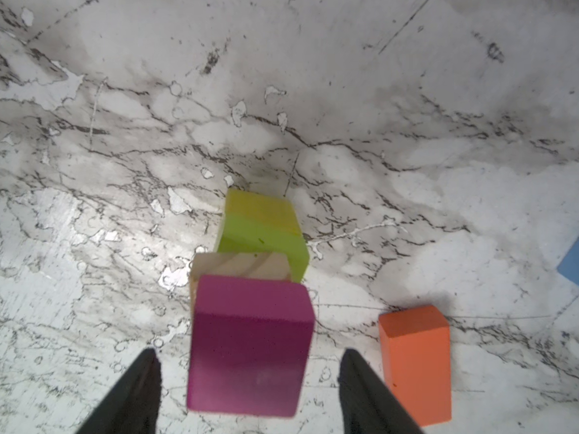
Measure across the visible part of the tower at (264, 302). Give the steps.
True size ≈ 3.0 cm
Edges: (191, 301), (310, 303)
Size in pixels = √((310 - 191)² + (303 - 301)²) = 119 px
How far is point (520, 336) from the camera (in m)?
0.18
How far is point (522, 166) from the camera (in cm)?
14.9
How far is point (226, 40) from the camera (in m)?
0.13
